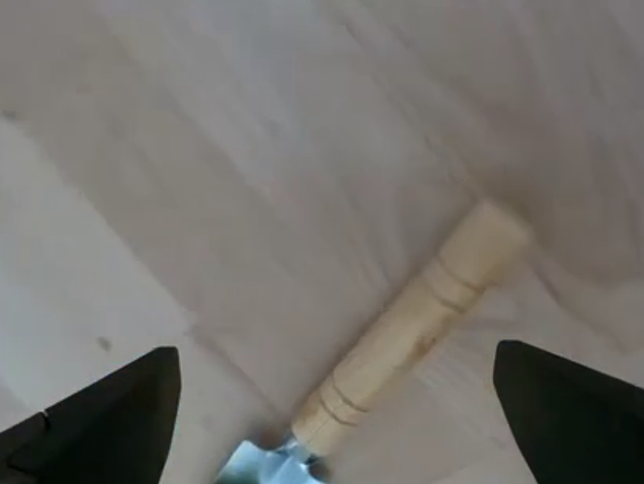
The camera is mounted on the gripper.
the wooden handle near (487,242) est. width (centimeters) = 1.6
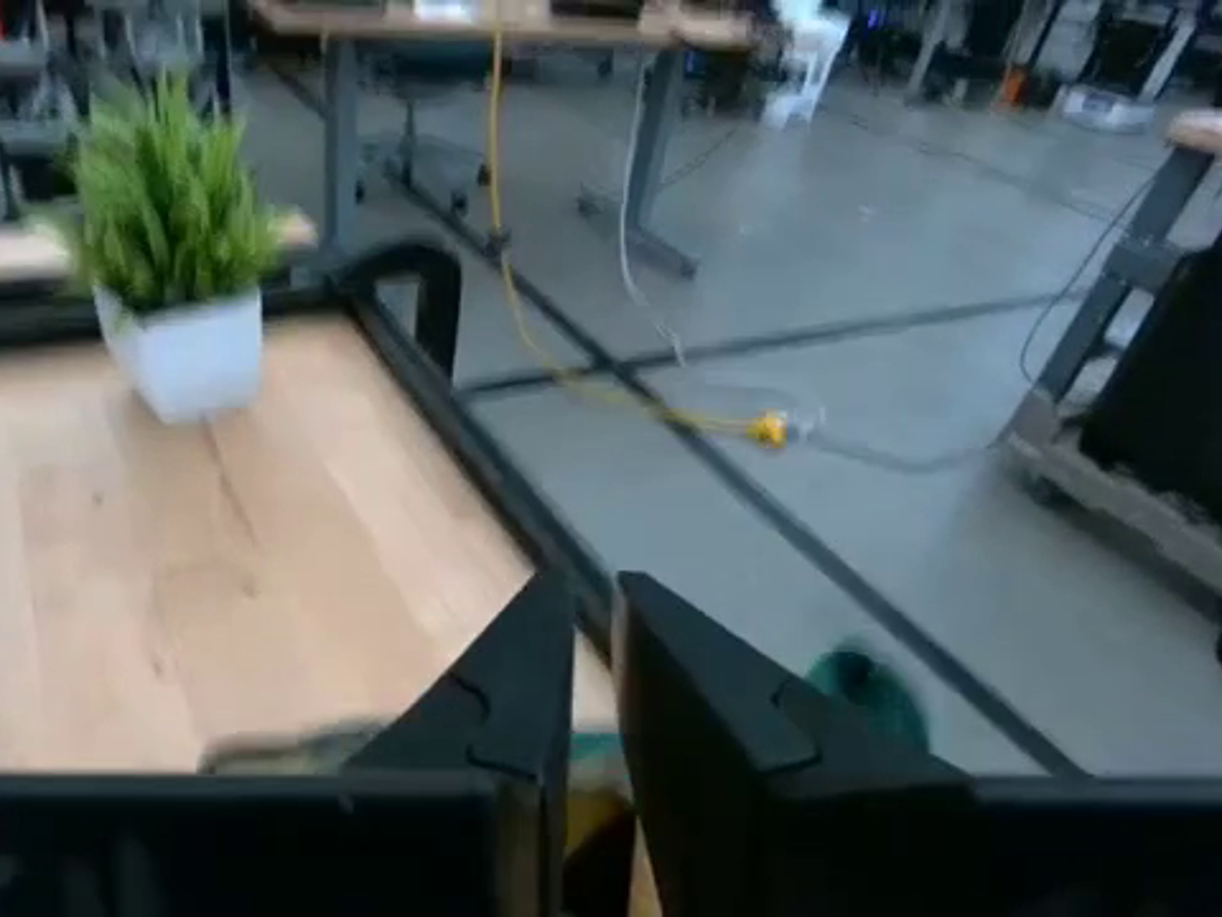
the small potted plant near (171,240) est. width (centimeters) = 9.6
